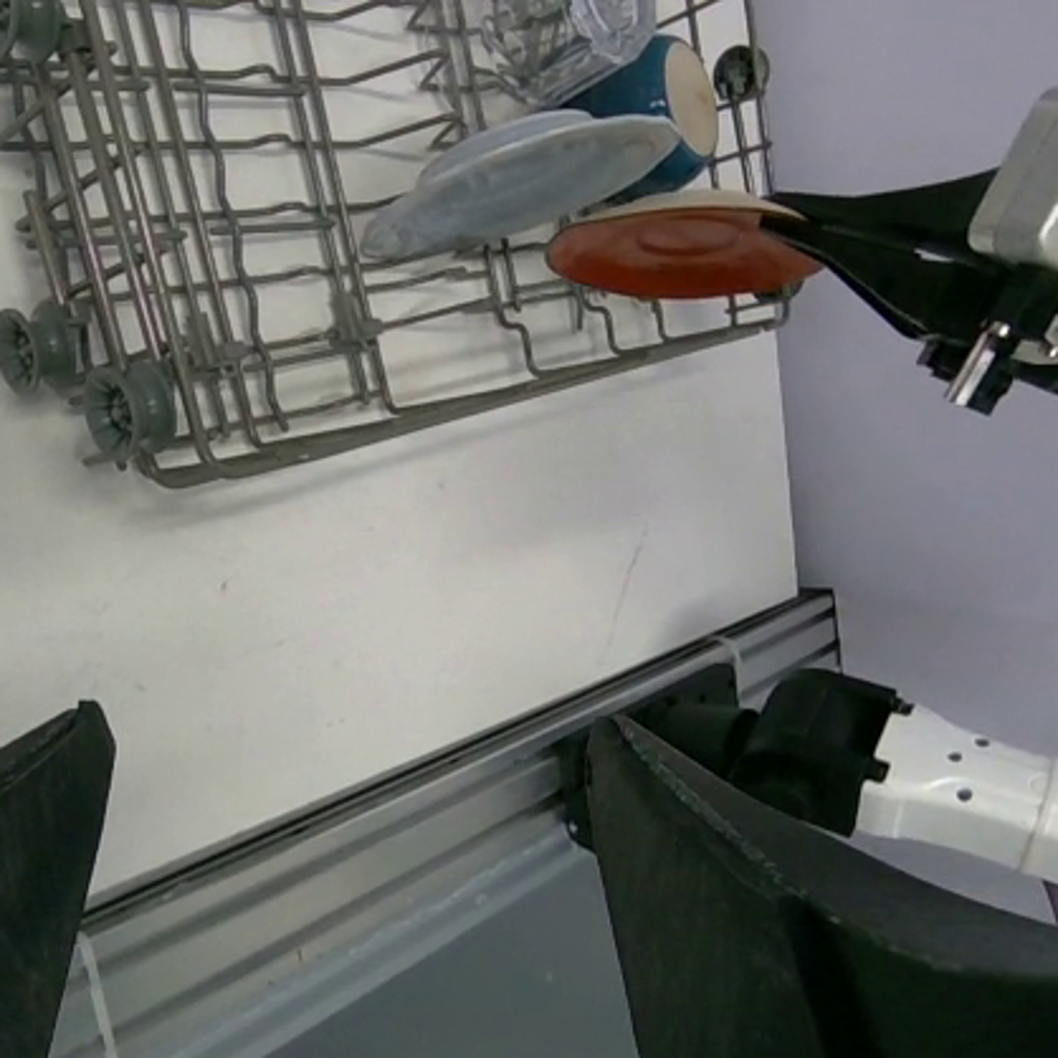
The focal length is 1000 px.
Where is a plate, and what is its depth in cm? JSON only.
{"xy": [537, 178], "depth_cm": 42.3}
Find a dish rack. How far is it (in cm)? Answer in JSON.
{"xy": [213, 145], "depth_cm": 41.7}
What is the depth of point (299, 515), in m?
0.463
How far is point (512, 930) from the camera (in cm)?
56.6
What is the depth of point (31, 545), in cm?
37.7
